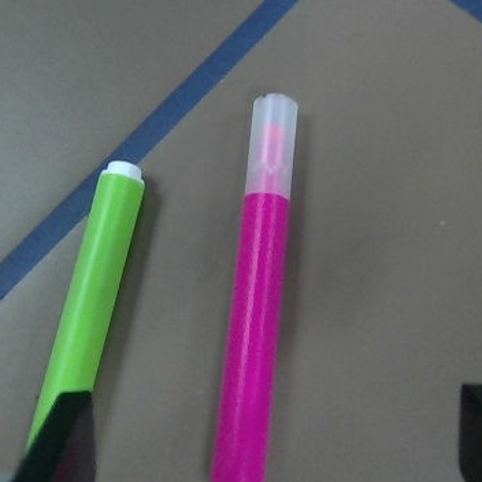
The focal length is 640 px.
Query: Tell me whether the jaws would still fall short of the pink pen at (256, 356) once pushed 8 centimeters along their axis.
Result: no
